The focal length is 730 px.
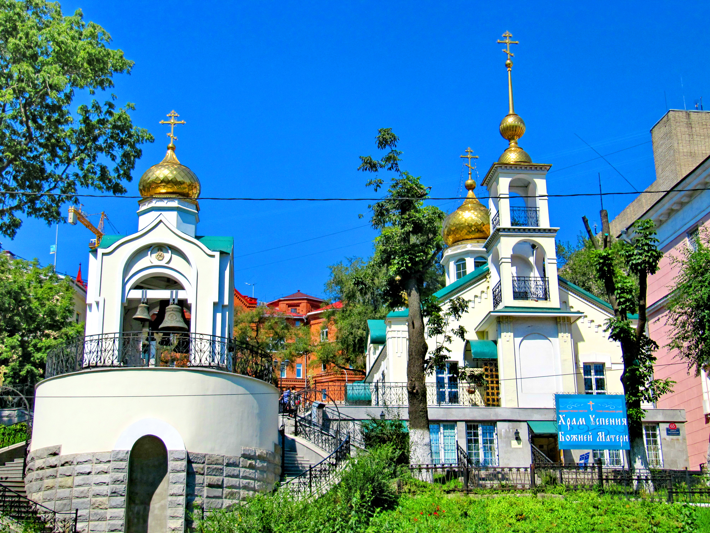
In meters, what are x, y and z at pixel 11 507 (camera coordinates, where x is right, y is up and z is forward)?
(-7.10, -4.98, 15.19)

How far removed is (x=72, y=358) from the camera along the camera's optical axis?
55.4ft

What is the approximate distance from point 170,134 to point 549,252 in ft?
46.7

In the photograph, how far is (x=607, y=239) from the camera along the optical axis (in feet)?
62.1

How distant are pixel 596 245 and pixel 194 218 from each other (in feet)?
35.6

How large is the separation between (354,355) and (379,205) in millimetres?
23944

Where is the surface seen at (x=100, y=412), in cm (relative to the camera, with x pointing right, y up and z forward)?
(-551, -317, 1592)

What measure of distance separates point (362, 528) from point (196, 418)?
4.47 metres

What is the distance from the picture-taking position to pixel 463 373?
903 inches

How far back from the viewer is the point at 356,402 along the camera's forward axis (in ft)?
86.6

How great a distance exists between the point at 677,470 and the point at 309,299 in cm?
5565

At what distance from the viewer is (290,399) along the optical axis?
973 inches

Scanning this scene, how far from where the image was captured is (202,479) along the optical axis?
15.8m

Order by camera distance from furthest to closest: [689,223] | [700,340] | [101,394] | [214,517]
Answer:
1. [689,223]
2. [700,340]
3. [101,394]
4. [214,517]

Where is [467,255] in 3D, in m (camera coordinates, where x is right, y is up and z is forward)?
(5.20, 0.52, 33.94)

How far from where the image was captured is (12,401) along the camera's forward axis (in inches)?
985

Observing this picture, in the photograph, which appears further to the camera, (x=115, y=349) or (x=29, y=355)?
(x=29, y=355)

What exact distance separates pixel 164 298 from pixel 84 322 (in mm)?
26292

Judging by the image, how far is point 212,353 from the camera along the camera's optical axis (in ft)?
56.0

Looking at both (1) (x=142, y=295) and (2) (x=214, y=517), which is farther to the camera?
(1) (x=142, y=295)

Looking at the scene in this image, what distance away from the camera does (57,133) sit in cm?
2403

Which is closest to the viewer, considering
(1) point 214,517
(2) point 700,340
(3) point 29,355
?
(1) point 214,517
